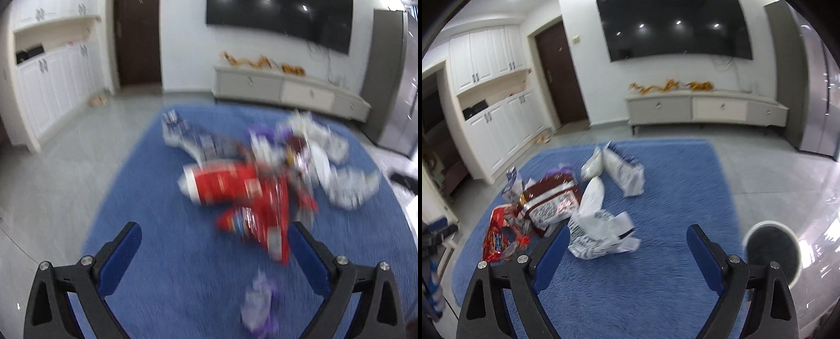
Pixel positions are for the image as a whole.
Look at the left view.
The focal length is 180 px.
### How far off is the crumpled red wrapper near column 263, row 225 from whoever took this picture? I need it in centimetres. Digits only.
16.3

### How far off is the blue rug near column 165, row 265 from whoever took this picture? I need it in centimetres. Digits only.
17.7

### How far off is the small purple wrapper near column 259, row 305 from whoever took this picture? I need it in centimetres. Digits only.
13.7

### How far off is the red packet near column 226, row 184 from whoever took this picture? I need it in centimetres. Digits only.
22.1

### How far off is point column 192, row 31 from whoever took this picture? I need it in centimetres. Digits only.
136.8

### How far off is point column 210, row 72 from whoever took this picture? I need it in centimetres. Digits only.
166.9

